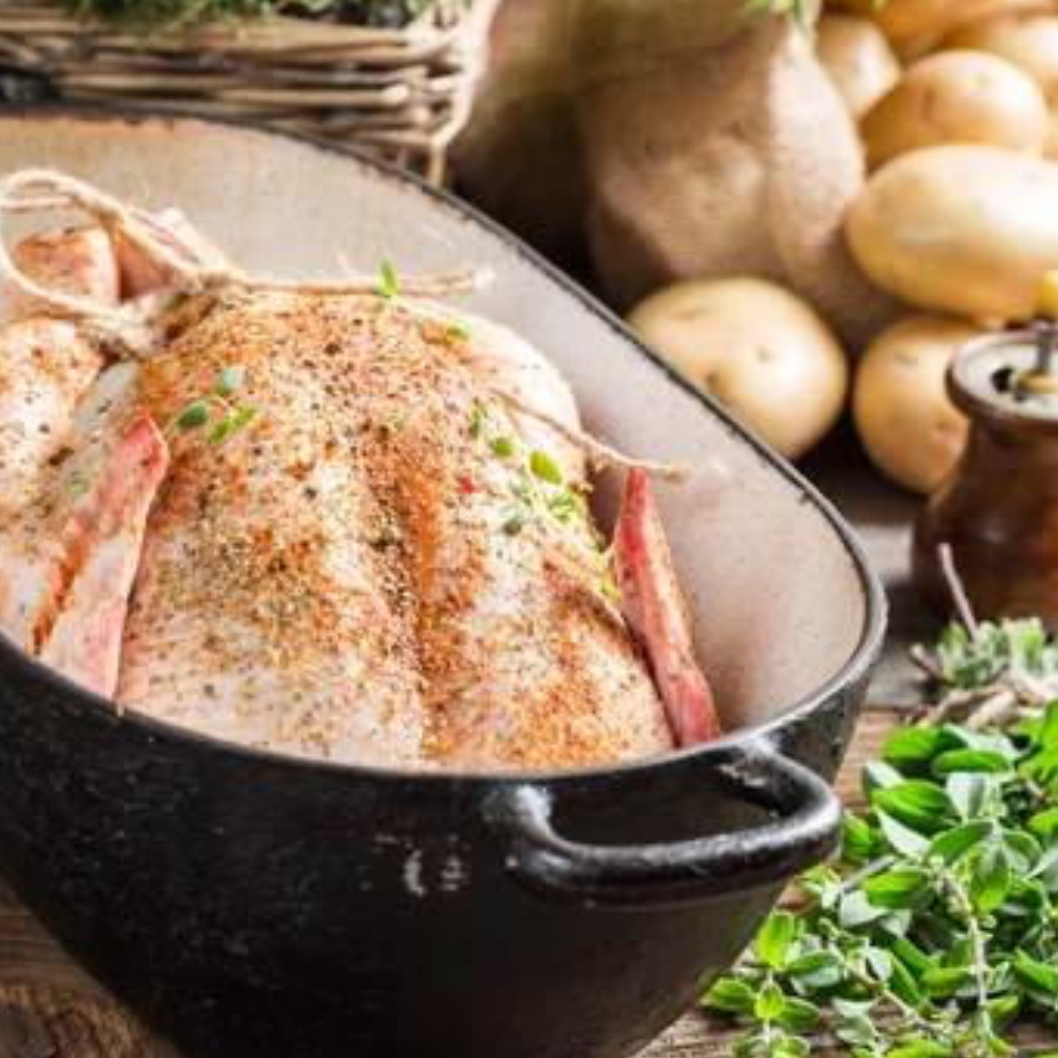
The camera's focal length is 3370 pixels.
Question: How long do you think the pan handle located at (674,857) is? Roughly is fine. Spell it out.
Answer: Eight centimetres

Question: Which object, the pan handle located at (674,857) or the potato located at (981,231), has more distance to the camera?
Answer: The potato

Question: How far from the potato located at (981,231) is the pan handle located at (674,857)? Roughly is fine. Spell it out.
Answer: Fifty-two centimetres

